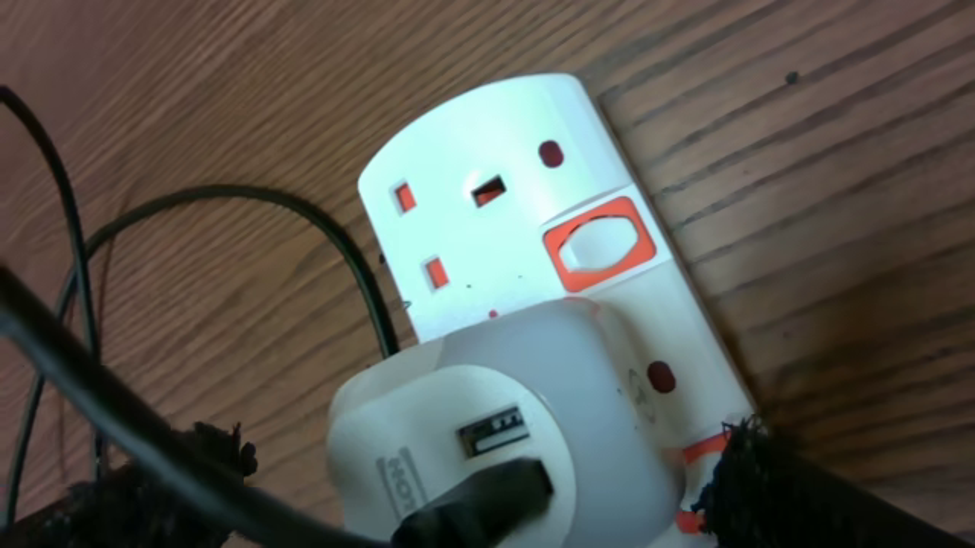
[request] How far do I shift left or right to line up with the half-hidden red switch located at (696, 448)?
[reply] right by 4.4 centimeters
